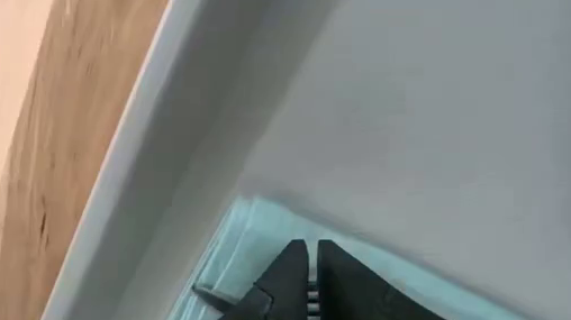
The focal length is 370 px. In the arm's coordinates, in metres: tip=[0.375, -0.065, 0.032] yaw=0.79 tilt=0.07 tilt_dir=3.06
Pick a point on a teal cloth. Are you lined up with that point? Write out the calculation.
Teal cloth: at (261, 226)
Going straight down, the gripper lands at: (313, 228)
Offset right in the image ≈ -0.019 m
Offset up in the image ≈ 0.002 m
Image right, in the arm's axes = (cos(yaw), sin(yaw)) = (cos(0.79), sin(0.79)) = (0.704, 0.710)
Image up, in the arm's axes = (-sin(yaw), cos(yaw)) = (-0.710, 0.704)
Move = offset right × image right + offset up × image up = -0.019 × (0.704, 0.710) + 0.002 × (-0.710, 0.704) = (-0.015, -0.012) m
Goal = tip + move = (0.375, -0.065) + (-0.015, -0.012) = (0.360, -0.077) m
Distance to move = √((-0.015)² + (-0.012)²) = 0.019 m
Lined up (within 0.02 m)? 0.019 < 0.02, so yes
